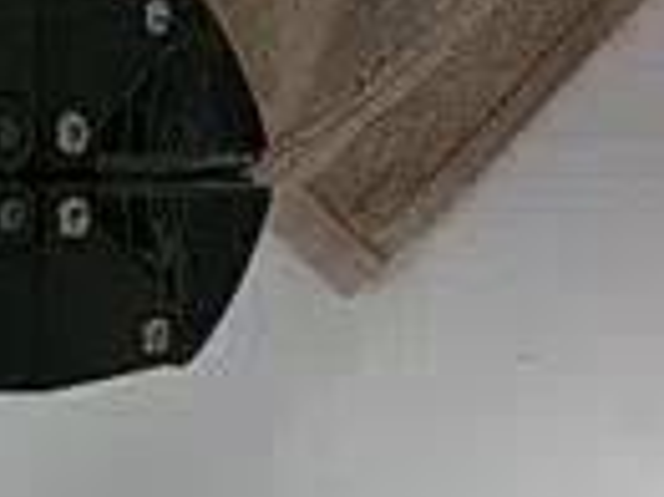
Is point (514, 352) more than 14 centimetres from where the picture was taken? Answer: yes
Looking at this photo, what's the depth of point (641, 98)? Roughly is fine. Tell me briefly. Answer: Around 28 centimetres.
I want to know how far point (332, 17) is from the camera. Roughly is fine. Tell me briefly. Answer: It's about 27 centimetres away.
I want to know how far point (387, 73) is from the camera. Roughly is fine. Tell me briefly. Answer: That's 26 centimetres.
